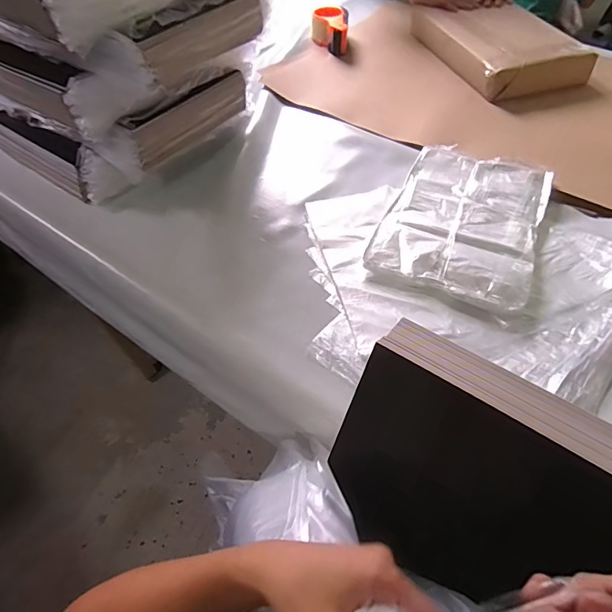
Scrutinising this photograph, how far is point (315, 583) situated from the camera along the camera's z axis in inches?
10.19

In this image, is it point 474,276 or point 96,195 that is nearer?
point 474,276

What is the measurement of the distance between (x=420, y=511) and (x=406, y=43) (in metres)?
1.064

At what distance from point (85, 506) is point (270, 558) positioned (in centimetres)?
115.2

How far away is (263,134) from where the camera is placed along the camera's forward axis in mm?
854

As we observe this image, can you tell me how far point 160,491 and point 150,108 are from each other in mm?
976

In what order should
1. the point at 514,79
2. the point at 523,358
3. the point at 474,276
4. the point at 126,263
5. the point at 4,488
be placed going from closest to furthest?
the point at 523,358, the point at 474,276, the point at 126,263, the point at 514,79, the point at 4,488

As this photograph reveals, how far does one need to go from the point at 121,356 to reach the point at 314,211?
38.04 inches

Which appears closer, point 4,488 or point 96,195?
point 96,195

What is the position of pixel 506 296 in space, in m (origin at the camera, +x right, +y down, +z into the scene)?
(0.271, -0.012, 0.593)

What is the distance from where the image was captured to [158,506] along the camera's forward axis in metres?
1.173

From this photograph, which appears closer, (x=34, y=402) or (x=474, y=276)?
(x=474, y=276)

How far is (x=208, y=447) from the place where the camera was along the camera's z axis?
1295 mm

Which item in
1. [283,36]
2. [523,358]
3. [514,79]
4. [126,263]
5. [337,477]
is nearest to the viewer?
[337,477]

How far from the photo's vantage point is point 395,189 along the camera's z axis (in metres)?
0.750

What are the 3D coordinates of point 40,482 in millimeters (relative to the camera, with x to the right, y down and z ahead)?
(-735, 489, 1219)

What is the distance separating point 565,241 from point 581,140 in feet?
0.992

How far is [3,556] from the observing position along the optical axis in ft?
3.706

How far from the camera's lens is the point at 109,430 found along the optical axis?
1.303m

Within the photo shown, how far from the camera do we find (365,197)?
2.455ft

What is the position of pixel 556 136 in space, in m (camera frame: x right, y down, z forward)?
(0.487, -0.330, 0.856)

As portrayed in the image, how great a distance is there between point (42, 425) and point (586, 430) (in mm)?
1408

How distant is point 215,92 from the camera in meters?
0.747
